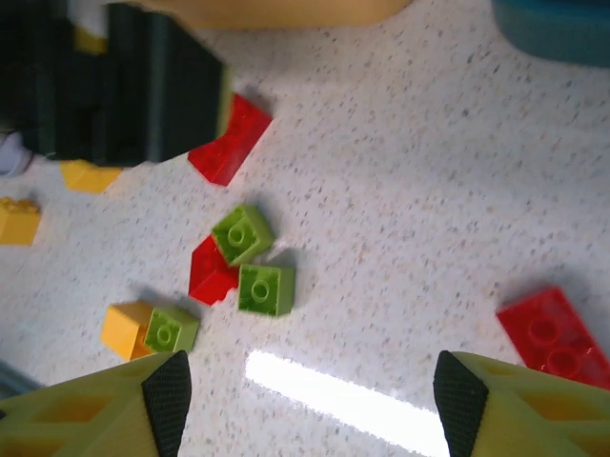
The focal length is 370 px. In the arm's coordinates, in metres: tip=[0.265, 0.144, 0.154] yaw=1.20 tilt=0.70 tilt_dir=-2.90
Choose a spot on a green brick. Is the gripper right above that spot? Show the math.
Green brick: pixel (242, 235)
Where the gripper would land: (417, 308)
Offset right in the image: about -0.109 m
Offset up in the image: about 0.048 m
Image right, in the arm's axes = (cos(yaw), sin(yaw)) = (cos(1.20), sin(1.20)) = (0.362, 0.932)
Image up, in the arm's axes = (-sin(yaw), cos(yaw)) = (-0.932, 0.362)
Move = offset right * image right + offset up * image up = -0.109 * (0.362, 0.932) + 0.048 * (-0.932, 0.362) = (-0.084, -0.084) m
New position = tip + move = (0.265, 0.144) + (-0.084, -0.084) = (0.181, 0.060) m
Distance to move = sqrt((-0.084)^2 + (-0.084)^2) = 0.119 m
Lined up (within 0.02 m)? 0.119 >= 0.02, so no
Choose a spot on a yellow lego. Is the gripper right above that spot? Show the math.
Yellow lego: pixel (20, 216)
Where the gripper would land: (417, 308)
Offset right in the image: about -0.387 m
Offset up in the image: about 0.081 m
Image right, in the arm's axes = (cos(yaw), sin(yaw)) = (cos(1.20), sin(1.20)) = (0.362, 0.932)
Image up, in the arm's axes = (-sin(yaw), cos(yaw)) = (-0.932, 0.362)
Move = offset right * image right + offset up * image up = -0.387 * (0.362, 0.932) + 0.081 * (-0.932, 0.362) = (-0.216, -0.331) m
New position = tip + move = (0.265, 0.144) + (-0.216, -0.331) = (0.049, -0.187) m
Distance to move = sqrt((-0.216)^2 + (-0.331)^2) = 0.395 m
Lined up (within 0.02 m)? 0.395 >= 0.02, so no
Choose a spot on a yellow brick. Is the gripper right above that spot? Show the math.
Yellow brick: pixel (81, 175)
Where the gripper would land: (417, 308)
Offset right in the image: about -0.274 m
Offset up in the image: about 0.108 m
Image right, in the arm's axes = (cos(yaw), sin(yaw)) = (cos(1.20), sin(1.20)) = (0.362, 0.932)
Image up, in the arm's axes = (-sin(yaw), cos(yaw)) = (-0.932, 0.362)
Move = offset right * image right + offset up * image up = -0.274 * (0.362, 0.932) + 0.108 * (-0.932, 0.362) = (-0.200, -0.216) m
New position = tip + move = (0.265, 0.144) + (-0.200, -0.216) = (0.065, -0.072) m
Distance to move = sqrt((-0.200)^2 + (-0.216)^2) = 0.294 m
Lined up (within 0.02 m)? 0.294 >= 0.02, so no
